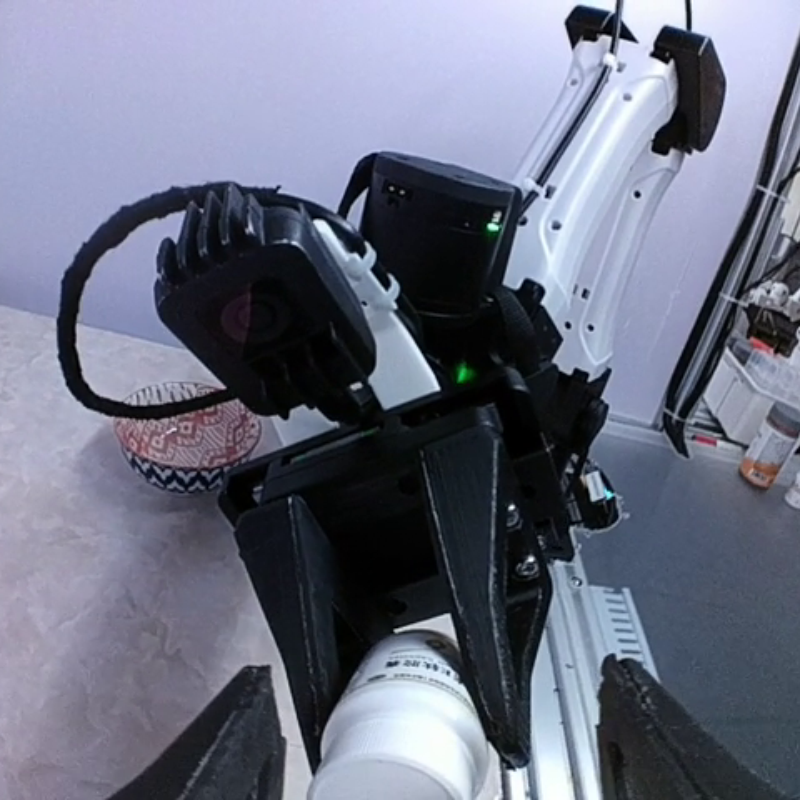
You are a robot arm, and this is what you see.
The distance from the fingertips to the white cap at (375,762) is 0.02 m.
